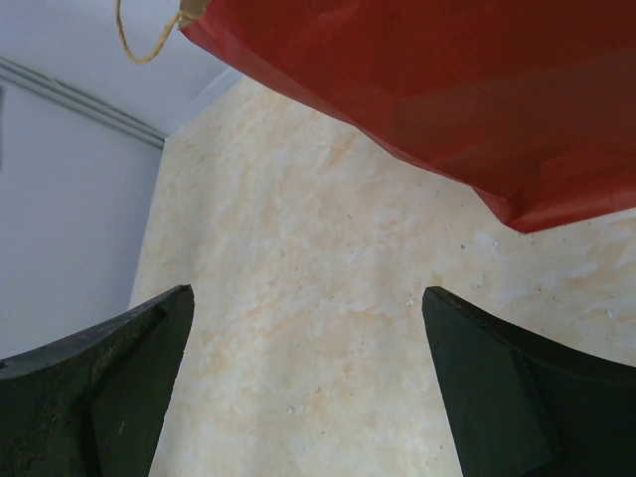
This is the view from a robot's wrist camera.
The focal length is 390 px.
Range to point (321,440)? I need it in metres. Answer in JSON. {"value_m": 0.351}
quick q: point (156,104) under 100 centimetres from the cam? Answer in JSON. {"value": true}
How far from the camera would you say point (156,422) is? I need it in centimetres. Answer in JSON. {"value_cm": 11.6}
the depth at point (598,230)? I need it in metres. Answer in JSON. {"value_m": 0.245}
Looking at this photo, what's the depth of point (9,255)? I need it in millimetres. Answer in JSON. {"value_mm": 717}
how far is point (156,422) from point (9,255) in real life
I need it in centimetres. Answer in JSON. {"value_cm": 80.0}
